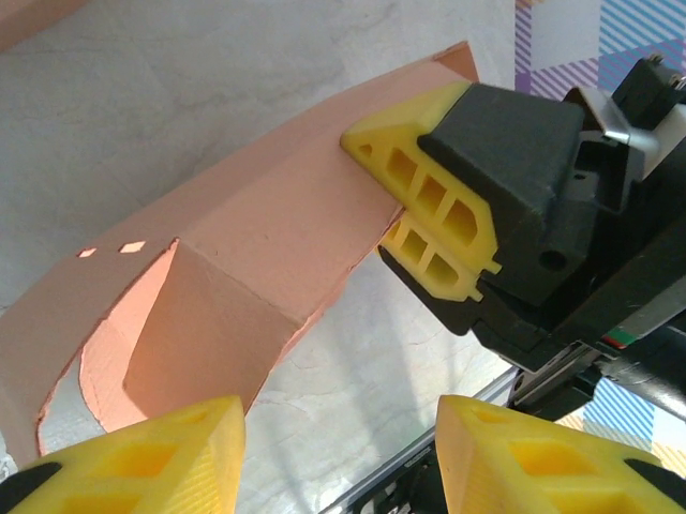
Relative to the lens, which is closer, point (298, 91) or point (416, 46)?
point (298, 91)

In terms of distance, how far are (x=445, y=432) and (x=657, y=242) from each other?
54 millimetres

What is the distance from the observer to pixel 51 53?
222 millimetres

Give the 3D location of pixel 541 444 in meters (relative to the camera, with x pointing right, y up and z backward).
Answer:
(0.035, -0.032, -0.070)

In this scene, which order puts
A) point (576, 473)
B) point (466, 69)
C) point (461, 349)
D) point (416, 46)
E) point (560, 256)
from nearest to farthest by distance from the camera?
point (576, 473) → point (560, 256) → point (466, 69) → point (416, 46) → point (461, 349)

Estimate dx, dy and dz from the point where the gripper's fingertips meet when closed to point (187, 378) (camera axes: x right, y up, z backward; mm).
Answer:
(-38, 5, -12)

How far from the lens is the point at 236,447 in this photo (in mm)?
86

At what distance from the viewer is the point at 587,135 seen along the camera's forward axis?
12.8cm

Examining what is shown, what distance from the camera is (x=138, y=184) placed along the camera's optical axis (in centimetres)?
25.7

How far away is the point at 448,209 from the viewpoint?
108 millimetres

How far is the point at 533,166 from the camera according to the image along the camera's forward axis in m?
0.098

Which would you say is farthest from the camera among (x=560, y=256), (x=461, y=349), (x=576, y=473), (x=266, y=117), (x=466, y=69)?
(x=461, y=349)

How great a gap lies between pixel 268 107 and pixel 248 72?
28mm

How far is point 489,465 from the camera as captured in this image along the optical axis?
0.063 metres

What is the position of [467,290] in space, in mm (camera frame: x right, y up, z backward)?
(36, -9, -114)

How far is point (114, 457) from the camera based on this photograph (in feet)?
0.222

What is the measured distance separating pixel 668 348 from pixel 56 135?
0.277 metres

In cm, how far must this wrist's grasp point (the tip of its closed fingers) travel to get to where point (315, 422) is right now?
30.6

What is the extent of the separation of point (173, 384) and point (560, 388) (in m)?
0.107

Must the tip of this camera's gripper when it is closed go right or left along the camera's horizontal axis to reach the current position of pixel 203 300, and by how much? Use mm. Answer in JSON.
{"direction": "left", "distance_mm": 32}

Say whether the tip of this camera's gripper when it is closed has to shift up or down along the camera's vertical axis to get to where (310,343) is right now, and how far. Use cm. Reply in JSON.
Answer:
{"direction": "down", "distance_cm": 3.8}

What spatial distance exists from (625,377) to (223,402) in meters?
0.098

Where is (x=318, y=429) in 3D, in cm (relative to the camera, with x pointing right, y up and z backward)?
(-1.6, -15.5, -37.9)

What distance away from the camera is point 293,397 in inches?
14.02

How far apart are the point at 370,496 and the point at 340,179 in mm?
407

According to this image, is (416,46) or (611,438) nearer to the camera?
(416,46)
